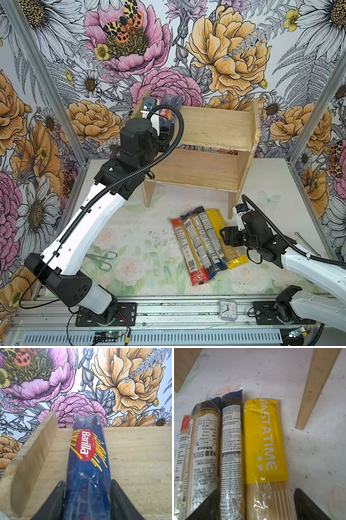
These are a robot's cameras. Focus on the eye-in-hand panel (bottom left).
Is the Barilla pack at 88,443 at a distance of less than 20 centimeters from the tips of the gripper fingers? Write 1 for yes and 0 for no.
1
